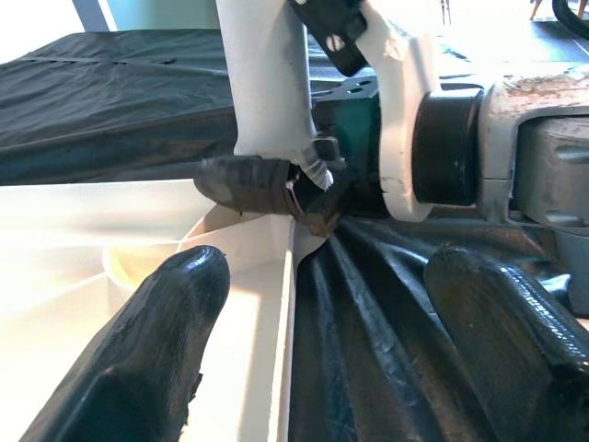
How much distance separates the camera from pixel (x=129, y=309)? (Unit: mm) 71 millimeters
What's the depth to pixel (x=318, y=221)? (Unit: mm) 162 millimeters
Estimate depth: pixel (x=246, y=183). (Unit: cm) 16.7 centimeters
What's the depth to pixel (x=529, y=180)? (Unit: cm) 12.2 centimeters
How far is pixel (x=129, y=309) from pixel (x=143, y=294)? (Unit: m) 0.004 meters
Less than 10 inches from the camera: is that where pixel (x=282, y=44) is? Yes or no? Yes
